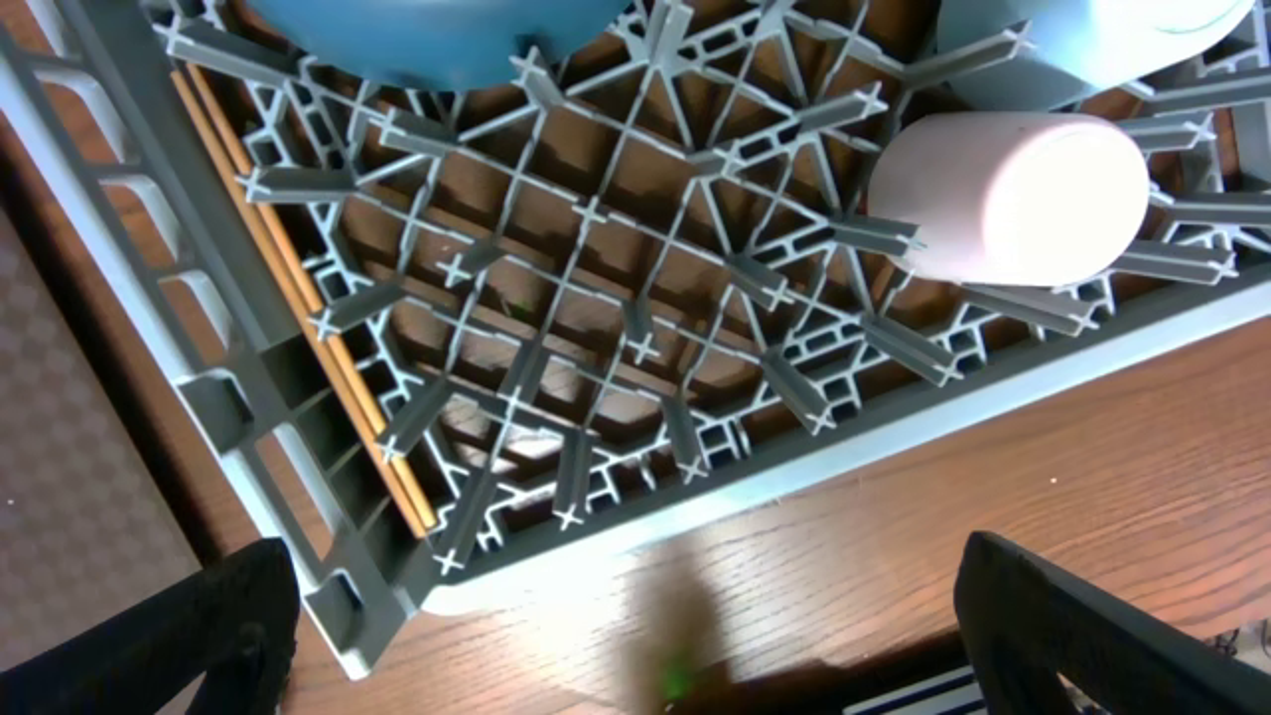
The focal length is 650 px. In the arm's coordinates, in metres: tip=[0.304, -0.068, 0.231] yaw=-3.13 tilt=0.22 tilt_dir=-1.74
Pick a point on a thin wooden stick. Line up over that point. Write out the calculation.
Thin wooden stick: pixel (263, 221)
Where the gripper would land: (613, 324)
Gap right in the picture ≈ -0.160 m
Gap up in the picture ≈ 0.052 m
Picture right, in the arm's axes = (cos(yaw), sin(yaw)) = (cos(-3.13), sin(-3.13)) = (-1.000, -0.012)
Picture up, in the arm's axes = (-sin(yaw), cos(yaw)) = (0.012, -1.000)
Move = gap right * picture right + gap up * picture up = -0.160 * (-1.000, -0.012) + 0.052 * (0.012, -1.000) = (0.161, -0.050) m
New position = tip + move = (0.304, -0.068) + (0.161, -0.050) = (0.465, -0.118) m
Distance to move = sqrt(0.161^2 + (-0.050)^2) = 0.169 m
Lined up to begin with (within 0.02 m)? 0.169 >= 0.02, so no
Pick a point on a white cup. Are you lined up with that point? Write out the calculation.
White cup: pixel (1017, 185)
Where the gripper would land: (613, 324)
Gap right in the picture ≈ 0.135 m
Gap up in the picture ≈ 0.065 m
Picture right, in the arm's axes = (cos(yaw), sin(yaw)) = (cos(-3.13), sin(-3.13)) = (-1.000, -0.012)
Picture up, in the arm's axes = (-sin(yaw), cos(yaw)) = (0.012, -1.000)
Move = gap right * picture right + gap up * picture up = 0.135 * (-1.000, -0.012) + 0.065 * (0.012, -1.000) = (-0.134, -0.067) m
New position = tip + move = (0.304, -0.068) + (-0.134, -0.067) = (0.170, -0.135) m
Distance to move = sqrt((-0.134)^2 + (-0.067)^2) = 0.150 m
Lined up (within 0.02 m)? 0.150 >= 0.02, so no
